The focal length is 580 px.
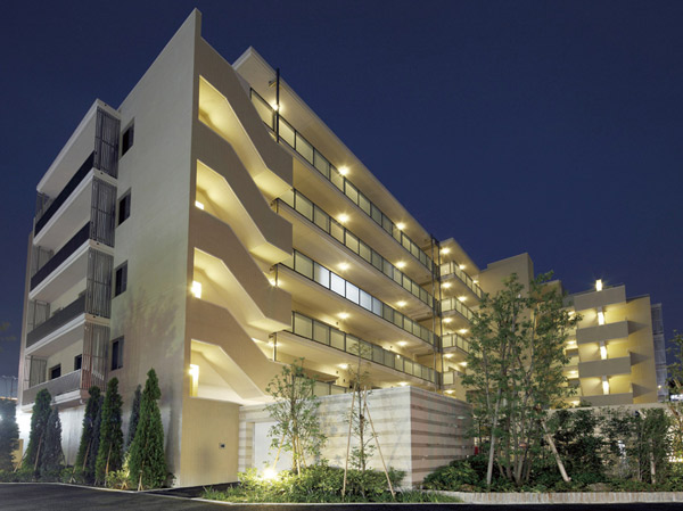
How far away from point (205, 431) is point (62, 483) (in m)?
6.51

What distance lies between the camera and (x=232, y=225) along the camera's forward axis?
77.7 feet

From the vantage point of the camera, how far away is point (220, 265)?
2117 cm

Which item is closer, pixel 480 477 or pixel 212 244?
pixel 480 477

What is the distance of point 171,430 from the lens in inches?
721

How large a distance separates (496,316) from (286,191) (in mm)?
12860

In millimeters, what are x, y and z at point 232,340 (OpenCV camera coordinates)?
(-3883, 3050, 20859)

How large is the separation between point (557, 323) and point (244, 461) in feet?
36.4

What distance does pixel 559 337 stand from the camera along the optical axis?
55.3ft

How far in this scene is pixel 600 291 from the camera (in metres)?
42.9

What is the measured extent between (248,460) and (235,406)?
1.82 metres

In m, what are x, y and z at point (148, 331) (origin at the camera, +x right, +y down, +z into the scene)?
(-6.80, 2.69, 20.58)

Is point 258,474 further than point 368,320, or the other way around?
point 368,320

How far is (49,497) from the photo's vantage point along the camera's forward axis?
15.6 meters

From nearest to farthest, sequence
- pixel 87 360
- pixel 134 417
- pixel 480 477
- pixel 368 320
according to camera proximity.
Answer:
pixel 480 477 → pixel 134 417 → pixel 87 360 → pixel 368 320

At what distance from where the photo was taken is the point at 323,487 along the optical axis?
14.4m

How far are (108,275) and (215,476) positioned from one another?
995 cm

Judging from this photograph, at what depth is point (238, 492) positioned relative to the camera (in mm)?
15219

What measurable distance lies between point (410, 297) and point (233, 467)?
20888mm

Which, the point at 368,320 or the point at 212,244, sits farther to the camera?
the point at 368,320

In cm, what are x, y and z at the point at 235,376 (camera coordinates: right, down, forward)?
(-388, 440, 2130)

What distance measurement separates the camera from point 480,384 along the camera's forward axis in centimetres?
1695

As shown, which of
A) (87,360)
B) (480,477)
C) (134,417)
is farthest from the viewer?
(87,360)
